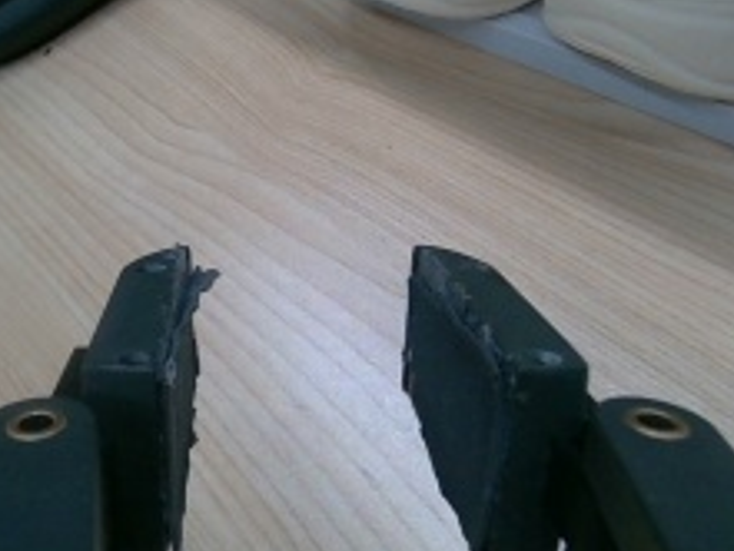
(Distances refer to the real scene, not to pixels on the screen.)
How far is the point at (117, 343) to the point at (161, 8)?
roughly 279 millimetres
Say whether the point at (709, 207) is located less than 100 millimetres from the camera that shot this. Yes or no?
no
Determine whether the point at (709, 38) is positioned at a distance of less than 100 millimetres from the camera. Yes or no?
no
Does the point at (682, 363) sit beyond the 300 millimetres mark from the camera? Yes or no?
no
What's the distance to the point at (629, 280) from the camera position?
roughly 203 millimetres
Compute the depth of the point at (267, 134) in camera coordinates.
roughly 256 millimetres
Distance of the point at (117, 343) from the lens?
roughly 75 millimetres
